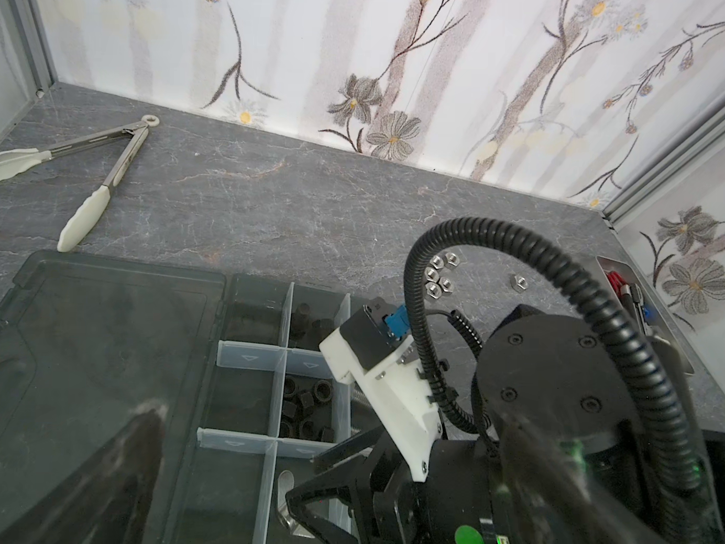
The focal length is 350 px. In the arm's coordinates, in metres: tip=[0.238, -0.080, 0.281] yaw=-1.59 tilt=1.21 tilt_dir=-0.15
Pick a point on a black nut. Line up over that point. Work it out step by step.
Black nut: pixel (322, 389)
Spot straight below the gripper: (225, 521)
Error right in the picture ≈ 0.083 m
Error up in the picture ≈ 0.107 m
Picture right, in the arm's axes = (cos(yaw), sin(yaw)) = (cos(-1.59), sin(-1.59)) = (-0.019, -1.000)
Picture up, in the arm's axes = (-sin(yaw), cos(yaw)) = (1.000, -0.019)
Move = error right × picture right + error up × picture up = 0.083 × (-0.019, -1.000) + 0.107 × (1.000, -0.019) = (0.105, -0.085) m
Goal = tip + move = (0.238, -0.080) + (0.105, -0.085) = (0.343, -0.165) m
Distance to move = √(0.105² + (-0.085)²) = 0.135 m
Already lined up (within 0.02 m)? 0.135 ≥ 0.02, so no
